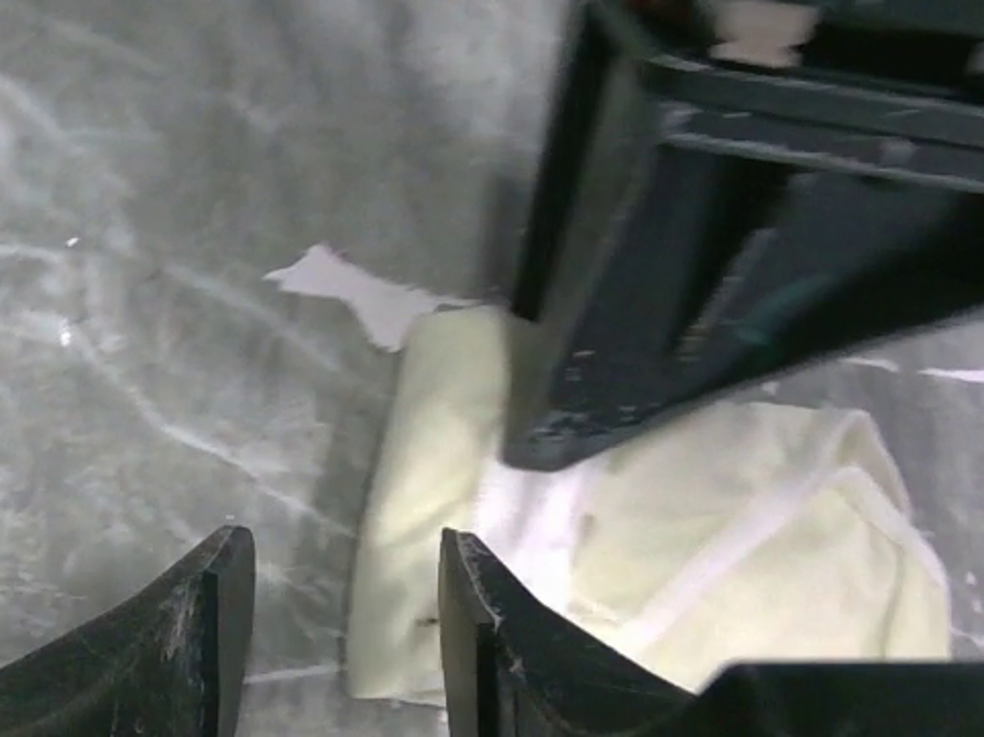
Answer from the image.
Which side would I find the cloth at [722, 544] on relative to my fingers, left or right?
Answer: Right
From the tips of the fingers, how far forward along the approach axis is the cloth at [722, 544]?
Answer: 0.040 metres
